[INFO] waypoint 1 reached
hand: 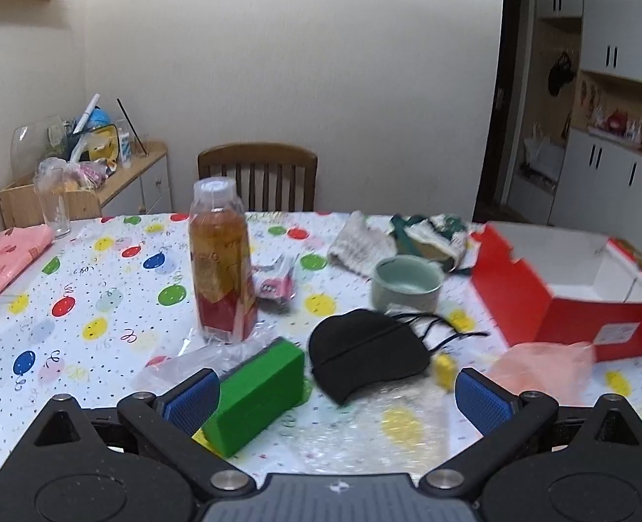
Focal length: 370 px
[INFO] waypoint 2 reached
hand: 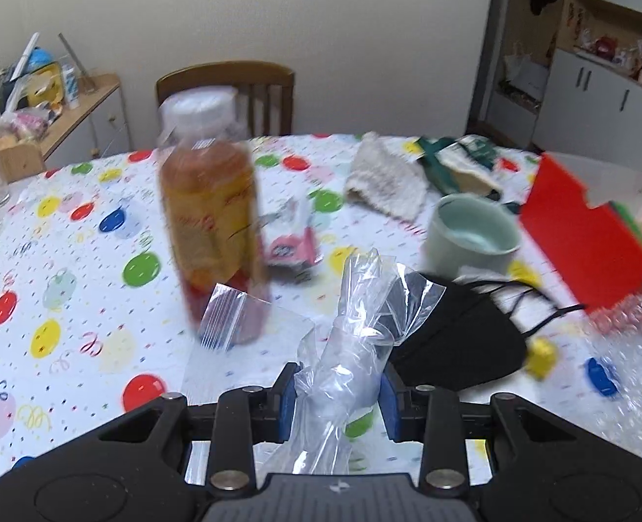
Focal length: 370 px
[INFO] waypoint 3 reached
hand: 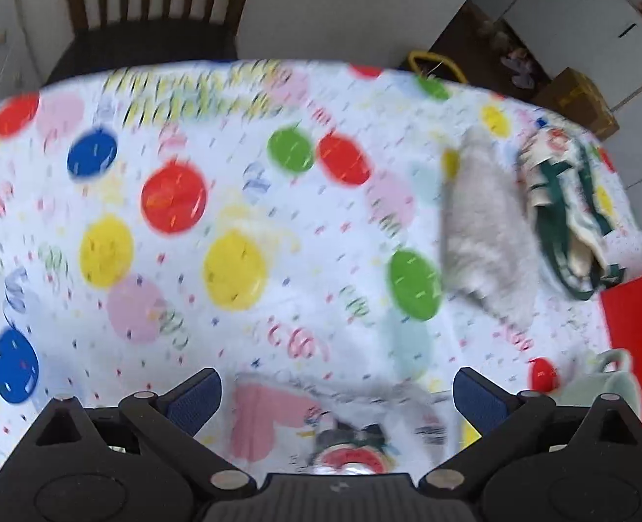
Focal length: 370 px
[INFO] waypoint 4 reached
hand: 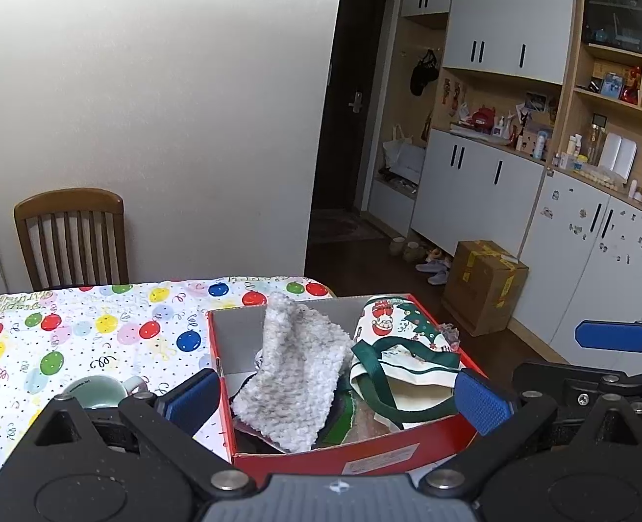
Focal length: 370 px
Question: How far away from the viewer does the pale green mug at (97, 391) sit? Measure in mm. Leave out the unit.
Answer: 337

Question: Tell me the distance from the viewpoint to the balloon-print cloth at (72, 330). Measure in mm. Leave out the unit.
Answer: 489

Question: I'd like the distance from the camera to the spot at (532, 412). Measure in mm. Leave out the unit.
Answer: 76

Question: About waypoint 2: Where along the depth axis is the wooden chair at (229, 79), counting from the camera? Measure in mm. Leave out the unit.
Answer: 1035

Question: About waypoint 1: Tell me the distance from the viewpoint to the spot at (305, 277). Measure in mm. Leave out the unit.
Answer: 557

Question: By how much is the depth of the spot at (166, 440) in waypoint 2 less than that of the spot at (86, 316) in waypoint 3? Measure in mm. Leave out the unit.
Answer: 107

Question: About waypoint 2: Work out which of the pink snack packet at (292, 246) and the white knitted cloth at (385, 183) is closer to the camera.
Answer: pink snack packet

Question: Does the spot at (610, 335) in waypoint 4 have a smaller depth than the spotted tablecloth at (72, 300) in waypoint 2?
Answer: yep

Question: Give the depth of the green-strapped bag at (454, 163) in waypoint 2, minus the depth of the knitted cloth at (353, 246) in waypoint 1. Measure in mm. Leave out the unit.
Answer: -120

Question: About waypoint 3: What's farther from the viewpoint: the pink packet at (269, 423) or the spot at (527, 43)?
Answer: spot at (527, 43)

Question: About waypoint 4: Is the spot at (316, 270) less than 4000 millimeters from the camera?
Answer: yep

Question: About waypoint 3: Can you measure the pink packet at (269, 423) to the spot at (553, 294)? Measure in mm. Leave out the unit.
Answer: 283

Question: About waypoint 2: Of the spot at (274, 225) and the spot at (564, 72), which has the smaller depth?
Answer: spot at (274, 225)

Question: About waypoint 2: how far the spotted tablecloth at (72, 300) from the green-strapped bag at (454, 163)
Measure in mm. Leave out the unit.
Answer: 491

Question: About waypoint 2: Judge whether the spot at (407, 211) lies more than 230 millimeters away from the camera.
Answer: yep

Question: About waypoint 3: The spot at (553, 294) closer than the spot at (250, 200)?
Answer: nope

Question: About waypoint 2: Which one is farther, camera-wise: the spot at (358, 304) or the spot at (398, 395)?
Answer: spot at (358, 304)

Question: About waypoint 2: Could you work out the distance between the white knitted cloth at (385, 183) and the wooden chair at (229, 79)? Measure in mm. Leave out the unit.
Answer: 852

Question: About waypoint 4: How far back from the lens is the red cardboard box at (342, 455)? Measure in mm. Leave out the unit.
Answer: 281

